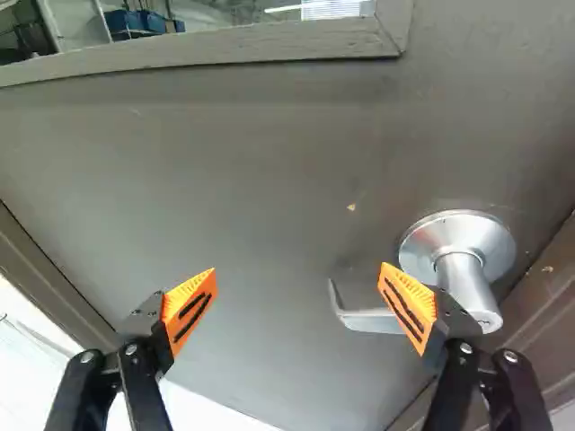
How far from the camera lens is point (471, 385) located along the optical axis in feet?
0.284

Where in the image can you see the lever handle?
(373, 321)

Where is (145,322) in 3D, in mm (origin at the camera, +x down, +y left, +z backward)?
(53, 81, -114)

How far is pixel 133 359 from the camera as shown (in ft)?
0.319

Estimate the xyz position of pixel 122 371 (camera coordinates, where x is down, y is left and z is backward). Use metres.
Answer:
(0.065, 0.077, -0.092)

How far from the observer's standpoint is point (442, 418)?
0.248 ft

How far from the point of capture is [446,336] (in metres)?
0.108

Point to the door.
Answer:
(260, 197)

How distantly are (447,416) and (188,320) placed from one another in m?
0.143

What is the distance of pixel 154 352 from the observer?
109mm

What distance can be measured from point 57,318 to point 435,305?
0.947 meters

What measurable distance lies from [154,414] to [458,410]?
0.378 ft

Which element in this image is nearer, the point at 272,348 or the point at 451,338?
the point at 451,338

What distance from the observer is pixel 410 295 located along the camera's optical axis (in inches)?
5.40

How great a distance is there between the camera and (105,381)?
9.9 cm

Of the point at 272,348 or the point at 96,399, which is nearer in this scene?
the point at 96,399

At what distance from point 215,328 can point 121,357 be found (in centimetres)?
40.1

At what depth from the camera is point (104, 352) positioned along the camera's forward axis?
739 millimetres
